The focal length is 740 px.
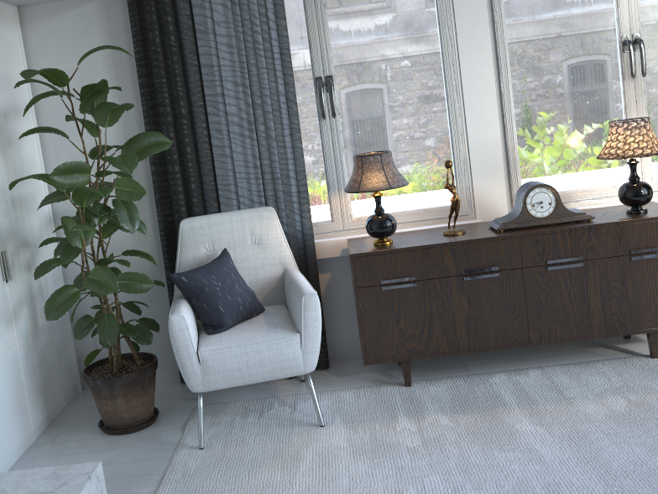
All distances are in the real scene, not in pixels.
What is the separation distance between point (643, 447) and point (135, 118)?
2.51 meters

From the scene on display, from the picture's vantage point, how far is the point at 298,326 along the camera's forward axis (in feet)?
9.55

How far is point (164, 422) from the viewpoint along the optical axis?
3.19 m

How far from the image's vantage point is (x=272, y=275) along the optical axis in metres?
3.34

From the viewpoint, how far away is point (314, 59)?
3430 millimetres

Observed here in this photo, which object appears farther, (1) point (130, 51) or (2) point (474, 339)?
(1) point (130, 51)

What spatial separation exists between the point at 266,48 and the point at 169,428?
1.70 m

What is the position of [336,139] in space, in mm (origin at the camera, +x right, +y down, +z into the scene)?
(34, -507, 3498)

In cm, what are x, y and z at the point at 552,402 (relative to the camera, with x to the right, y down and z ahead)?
(85, 59, 292)

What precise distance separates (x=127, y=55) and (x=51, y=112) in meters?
0.46

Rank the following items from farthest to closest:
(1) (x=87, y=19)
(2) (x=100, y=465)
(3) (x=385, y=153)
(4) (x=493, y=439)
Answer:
(1) (x=87, y=19) > (3) (x=385, y=153) > (4) (x=493, y=439) > (2) (x=100, y=465)

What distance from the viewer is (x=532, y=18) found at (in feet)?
11.3

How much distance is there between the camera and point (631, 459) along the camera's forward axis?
2.43 meters

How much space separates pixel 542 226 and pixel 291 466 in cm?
144

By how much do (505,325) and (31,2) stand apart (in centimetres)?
258

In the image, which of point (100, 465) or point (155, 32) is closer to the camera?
point (100, 465)

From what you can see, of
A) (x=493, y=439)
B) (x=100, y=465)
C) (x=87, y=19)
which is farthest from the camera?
(x=87, y=19)

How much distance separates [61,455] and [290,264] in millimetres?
1225

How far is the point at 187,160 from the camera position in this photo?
3.37 meters

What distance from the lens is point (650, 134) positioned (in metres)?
3.09

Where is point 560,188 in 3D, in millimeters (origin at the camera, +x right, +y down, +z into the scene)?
(1097, -279, 3573)

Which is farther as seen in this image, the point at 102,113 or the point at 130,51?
the point at 130,51

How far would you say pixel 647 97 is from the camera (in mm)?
3497
